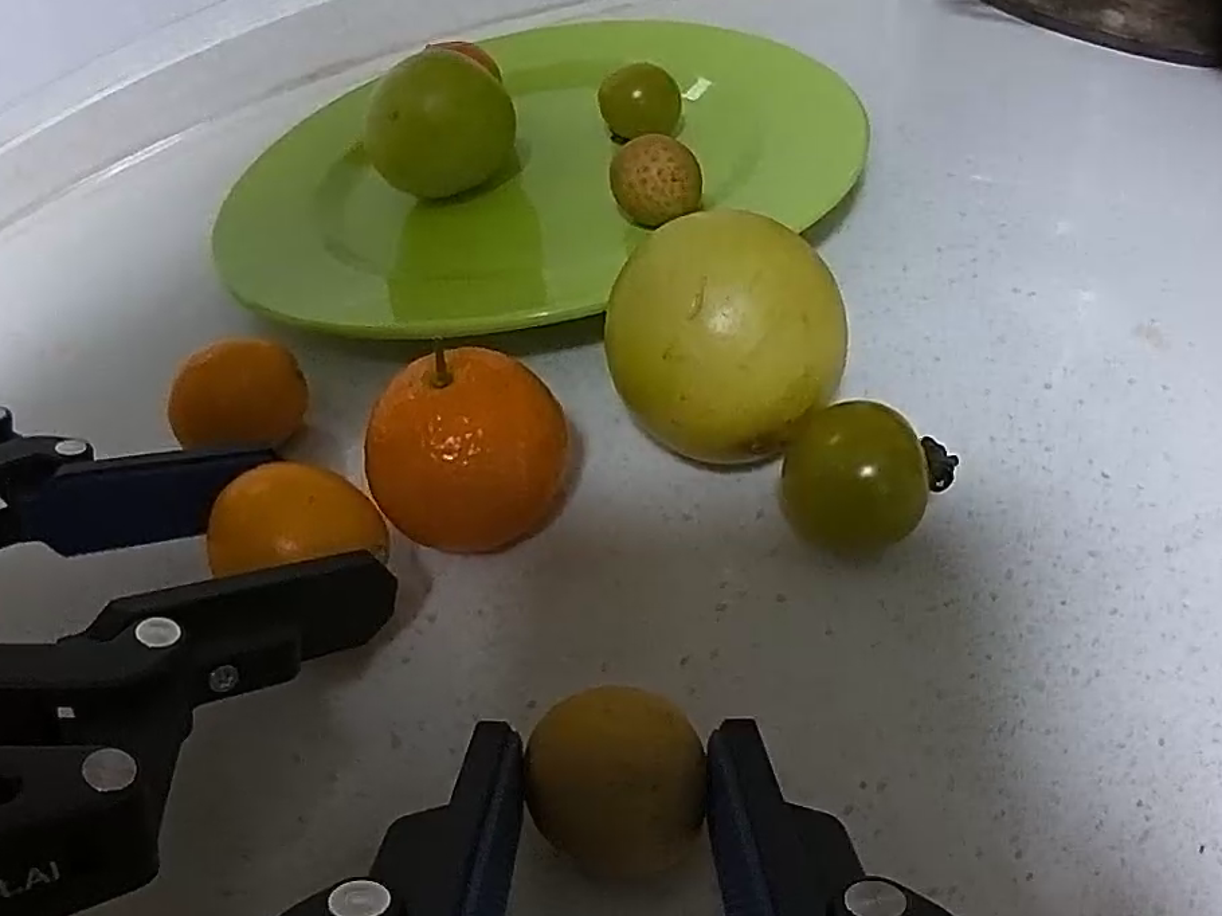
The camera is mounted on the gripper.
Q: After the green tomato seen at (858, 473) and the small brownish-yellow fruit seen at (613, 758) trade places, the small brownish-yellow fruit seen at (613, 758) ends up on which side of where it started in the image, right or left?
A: right
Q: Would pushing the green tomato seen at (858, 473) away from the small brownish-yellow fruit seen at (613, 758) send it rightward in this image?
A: yes
